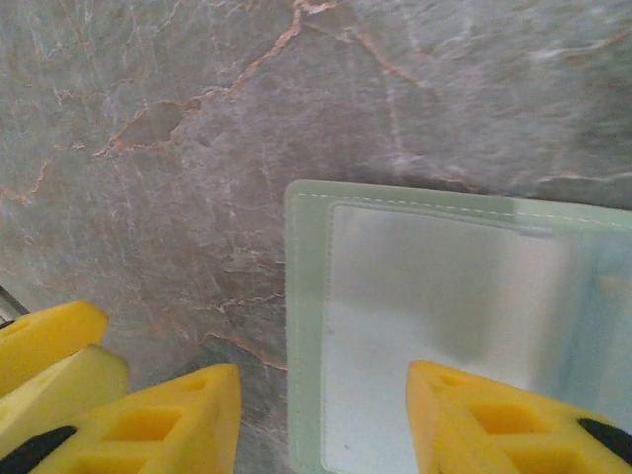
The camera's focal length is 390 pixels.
Query: Pixel (583, 448) and pixel (512, 322): which is further from the camera?
Result: I'd go with pixel (512, 322).
Query: From the viewpoint of this shot, is pixel (414, 30) under 22 centimeters away?
Result: yes
Query: Straight-line distance, pixel (414, 30) to pixel (557, 253)?
Result: I get 6.3 centimeters.
Query: Compute the norm of the vector from pixel (604, 39) to pixel (512, 322).
Result: 6.4 centimeters
Query: Please compute the straight-line distance between pixel (3, 178) and pixel (583, 448).
Result: Estimated: 38.8 centimeters.
